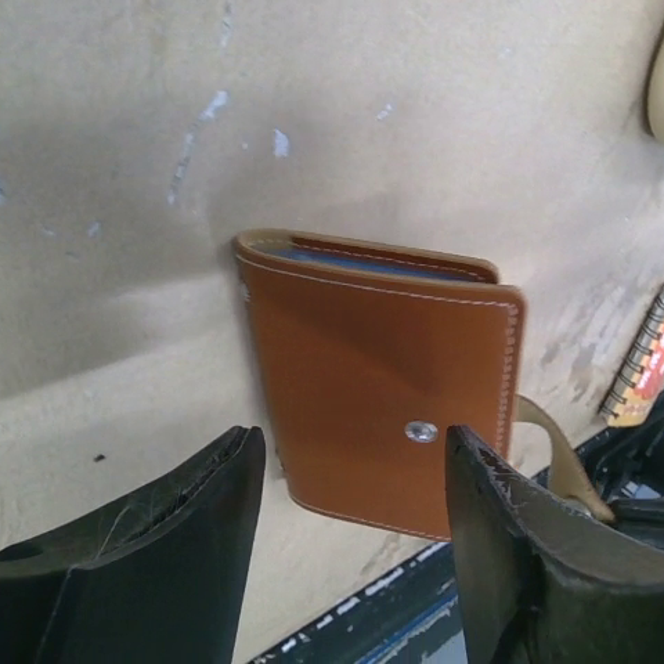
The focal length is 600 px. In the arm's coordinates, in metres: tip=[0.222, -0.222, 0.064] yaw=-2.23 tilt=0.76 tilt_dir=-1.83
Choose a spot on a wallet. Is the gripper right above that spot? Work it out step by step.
Wallet: pixel (385, 324)
Going straight down, the gripper lands at: (258, 361)
Offset right in the image ~ 0.021 m
Offset up in the image ~ 0.019 m
Image right, in the arm's axes = (cos(yaw), sin(yaw)) = (cos(-2.23), sin(-2.23)) = (-0.612, -0.790)
Image up, in the arm's axes = (-sin(yaw), cos(yaw)) = (0.790, -0.612)
Move = offset right * image right + offset up * image up = 0.021 * (-0.612, -0.790) + 0.019 * (0.790, -0.612) = (0.002, -0.028) m
Goal = tip + move = (0.222, -0.222) + (0.002, -0.028) = (0.224, -0.250) m
Length of the move = sqrt(0.002**2 + (-0.028)**2) = 0.028 m
Lined up (within 0.02 m)? 0.028 >= 0.02, so no
